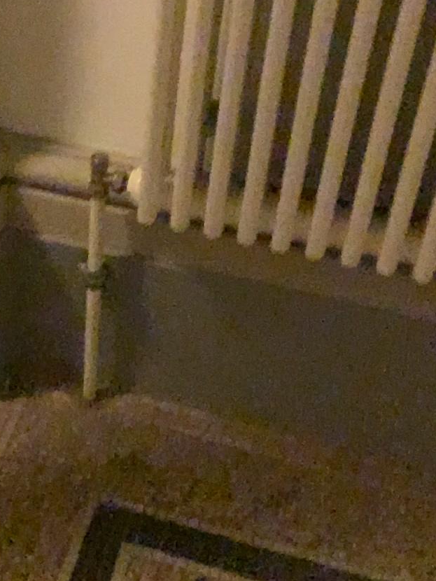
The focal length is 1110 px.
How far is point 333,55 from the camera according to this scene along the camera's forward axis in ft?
4.48

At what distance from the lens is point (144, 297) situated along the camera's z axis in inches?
66.4

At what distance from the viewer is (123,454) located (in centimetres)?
176

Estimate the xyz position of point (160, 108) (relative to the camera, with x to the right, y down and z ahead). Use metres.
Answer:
(-0.07, -0.23, 1.40)

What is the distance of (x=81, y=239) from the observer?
64.6 inches

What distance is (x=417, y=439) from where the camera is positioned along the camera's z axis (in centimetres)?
176

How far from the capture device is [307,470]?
178 cm

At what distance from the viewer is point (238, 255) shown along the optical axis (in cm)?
157

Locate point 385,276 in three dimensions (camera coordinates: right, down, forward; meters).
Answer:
(0.22, -0.02, 1.51)

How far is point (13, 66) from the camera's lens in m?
1.53

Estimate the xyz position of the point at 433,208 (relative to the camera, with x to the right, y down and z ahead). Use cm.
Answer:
(27, -10, 141)

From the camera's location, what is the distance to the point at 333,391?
68.0 inches
